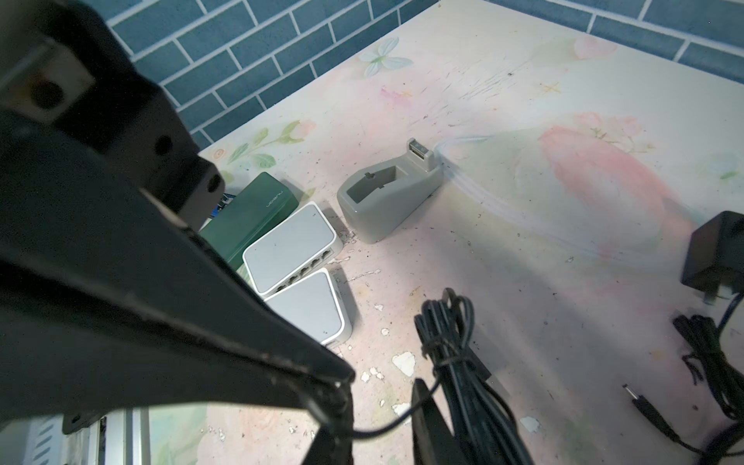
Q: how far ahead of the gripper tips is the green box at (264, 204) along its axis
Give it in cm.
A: 25.9 centimetres.
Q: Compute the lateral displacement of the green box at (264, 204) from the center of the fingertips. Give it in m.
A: 0.141 metres to the left.
